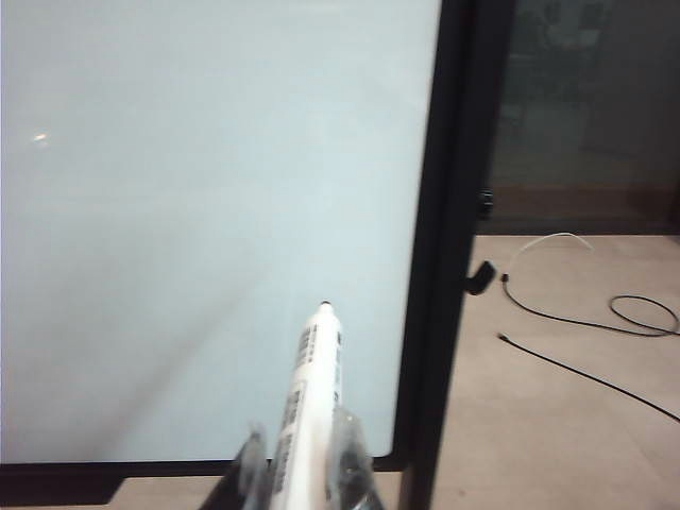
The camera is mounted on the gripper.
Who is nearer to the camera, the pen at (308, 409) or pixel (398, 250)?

The pen at (308, 409).

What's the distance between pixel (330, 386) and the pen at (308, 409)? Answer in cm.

Roughly 1.2 centimeters.

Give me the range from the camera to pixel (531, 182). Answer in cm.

Roughly 239.9 centimeters.

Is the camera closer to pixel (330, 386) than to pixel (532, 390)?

Yep.

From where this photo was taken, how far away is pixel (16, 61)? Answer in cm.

Roughly 25.8 centimeters.

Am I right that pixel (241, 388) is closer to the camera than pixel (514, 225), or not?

Yep.

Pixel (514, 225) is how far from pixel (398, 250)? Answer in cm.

Roughly 234.0 centimeters.

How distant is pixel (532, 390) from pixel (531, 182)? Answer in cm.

Roughly 127.7 centimeters.

